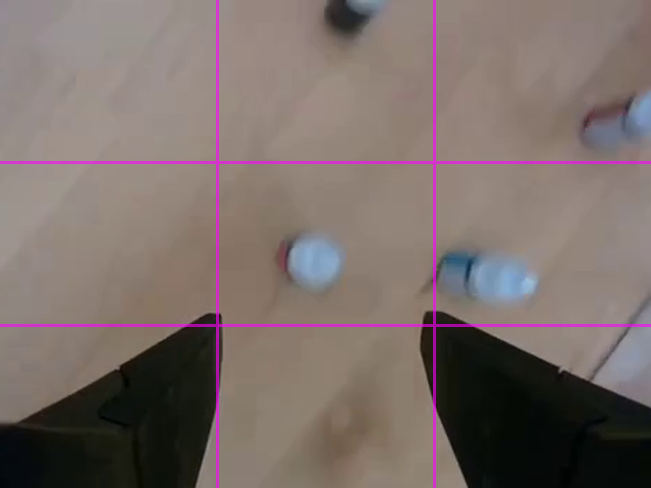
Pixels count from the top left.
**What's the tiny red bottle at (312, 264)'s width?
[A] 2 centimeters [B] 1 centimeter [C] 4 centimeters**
A

